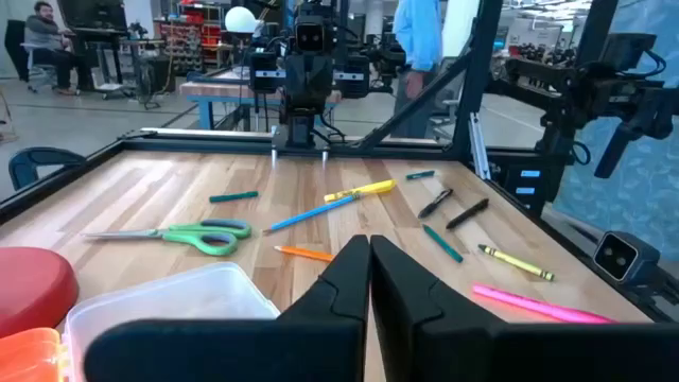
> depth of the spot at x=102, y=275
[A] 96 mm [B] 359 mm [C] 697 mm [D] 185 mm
B
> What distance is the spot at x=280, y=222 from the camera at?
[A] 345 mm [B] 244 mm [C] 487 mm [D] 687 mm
C
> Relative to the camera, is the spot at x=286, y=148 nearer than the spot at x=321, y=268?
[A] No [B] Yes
A
